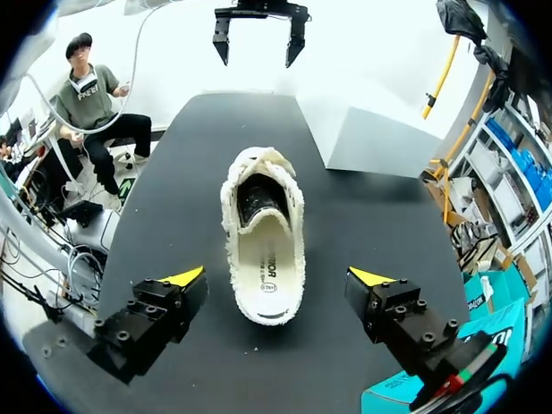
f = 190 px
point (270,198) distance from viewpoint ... 21.0 centimeters
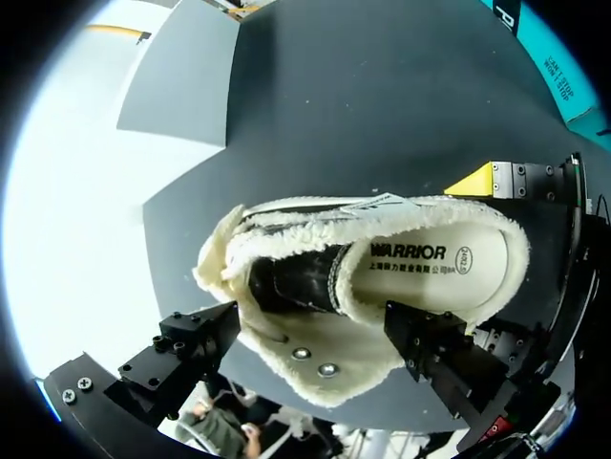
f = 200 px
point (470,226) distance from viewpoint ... 9.4 centimeters
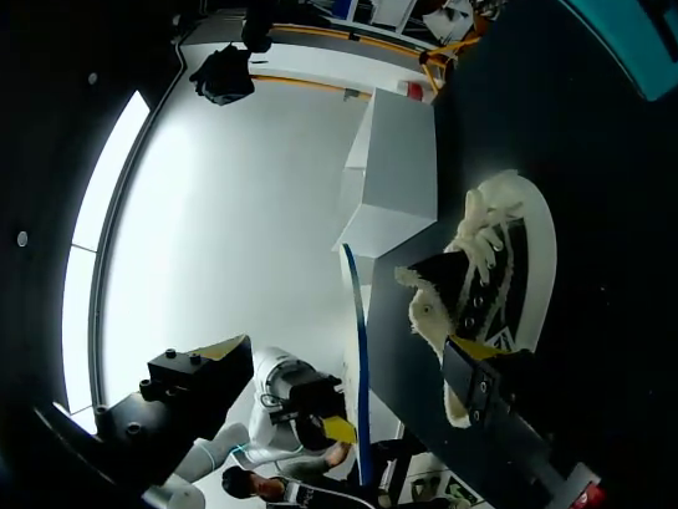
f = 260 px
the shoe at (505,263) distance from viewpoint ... 18.7 centimeters
